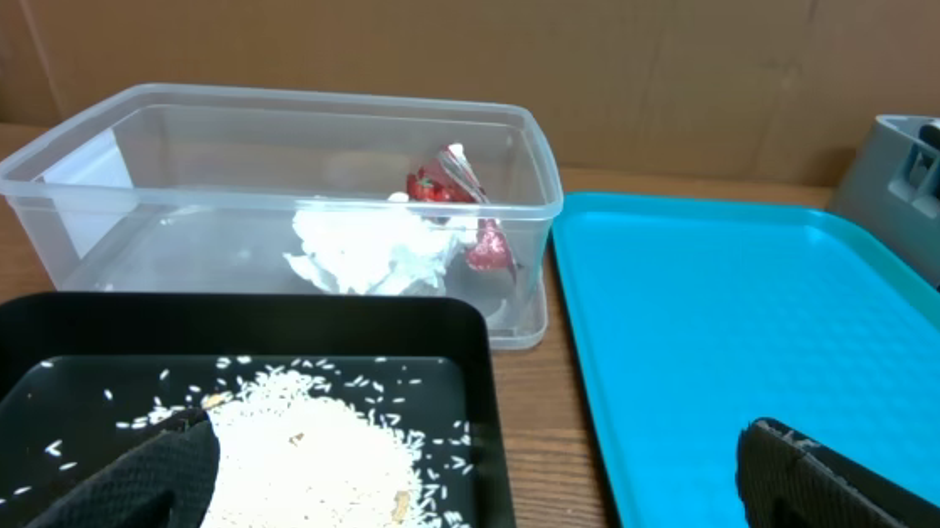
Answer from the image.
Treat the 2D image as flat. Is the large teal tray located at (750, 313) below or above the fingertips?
Above
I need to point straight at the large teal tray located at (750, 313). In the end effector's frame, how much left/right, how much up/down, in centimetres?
20.3 cm to the right, 15.2 cm down
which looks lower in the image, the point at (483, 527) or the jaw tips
The point at (483, 527)
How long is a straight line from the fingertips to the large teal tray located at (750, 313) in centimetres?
37.5 cm
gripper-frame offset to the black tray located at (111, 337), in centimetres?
21.4 cm to the left, 11.3 cm down, 18.8 cm forward
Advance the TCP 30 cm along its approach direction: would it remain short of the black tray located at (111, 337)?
No
